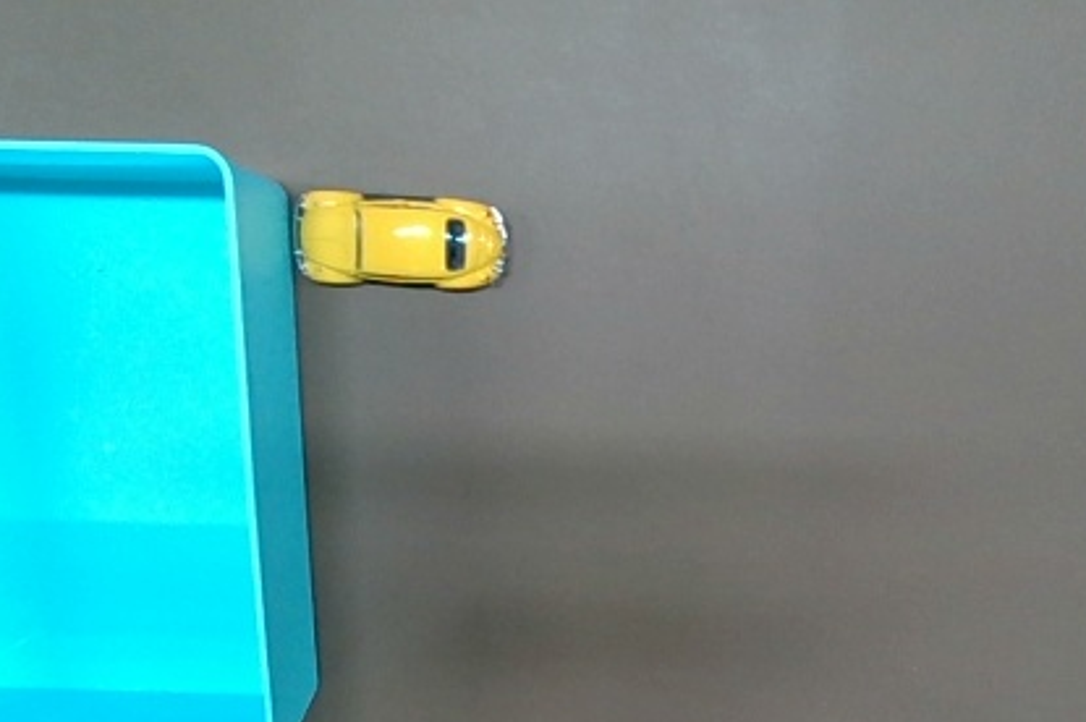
Report the longest visible dimension of the car at (401, 239). Use m. Return JSON.
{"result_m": 0.107}

Distance of the bin at (281, 472) from the lens? Use m. Return JSON.
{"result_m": 0.532}

Determine whether the car at (401, 239) is narrower than 0.02 meters. Return JSON.
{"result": false}

